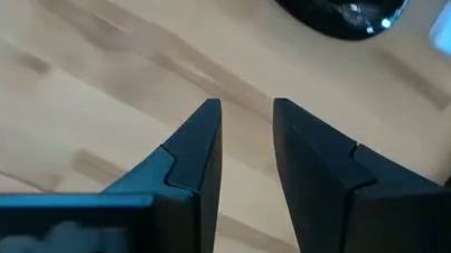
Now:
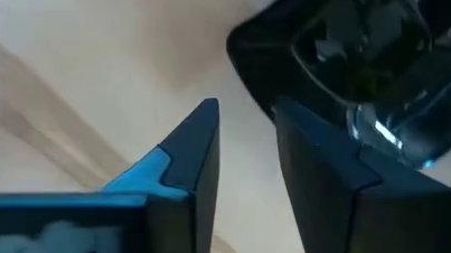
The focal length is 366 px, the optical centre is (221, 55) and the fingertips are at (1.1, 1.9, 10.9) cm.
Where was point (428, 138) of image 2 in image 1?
[373, 4]
